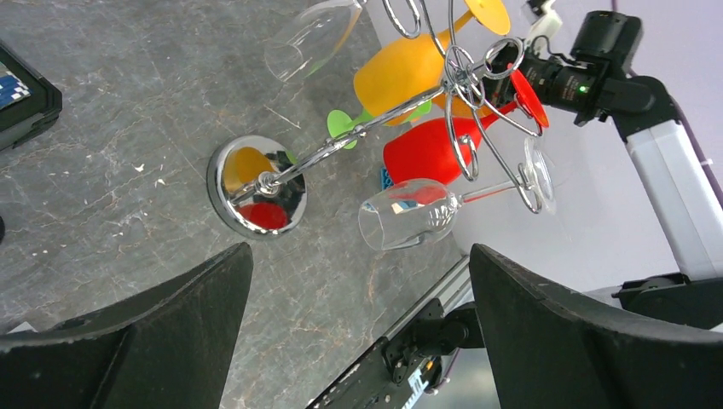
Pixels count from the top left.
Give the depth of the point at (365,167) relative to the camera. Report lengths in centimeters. 69.4 centimeters
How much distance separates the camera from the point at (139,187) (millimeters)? 396 millimeters
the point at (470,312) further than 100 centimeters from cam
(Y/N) N
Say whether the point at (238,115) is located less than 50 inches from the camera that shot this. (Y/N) Y
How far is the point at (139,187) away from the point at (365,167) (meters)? 0.388 meters
